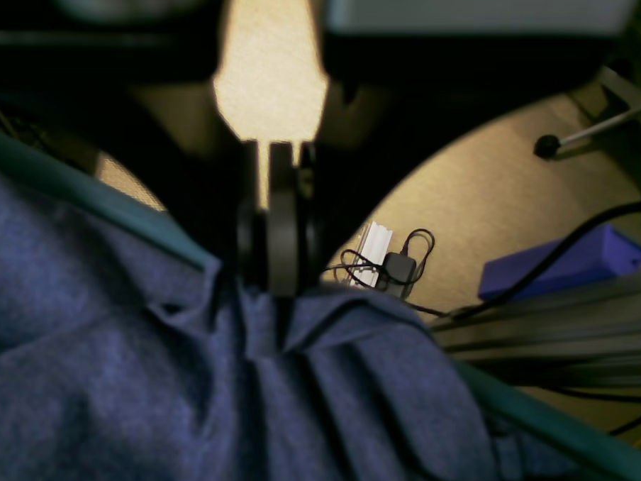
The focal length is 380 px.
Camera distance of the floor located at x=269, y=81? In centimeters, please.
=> 98.2 cm.
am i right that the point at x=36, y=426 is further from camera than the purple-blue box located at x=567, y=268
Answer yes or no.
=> No.
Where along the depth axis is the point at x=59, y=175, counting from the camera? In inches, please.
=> 4.8 in.
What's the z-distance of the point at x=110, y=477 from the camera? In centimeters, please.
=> 9.8 cm.
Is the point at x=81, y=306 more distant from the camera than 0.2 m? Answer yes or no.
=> No.
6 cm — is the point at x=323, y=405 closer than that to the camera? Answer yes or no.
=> No.
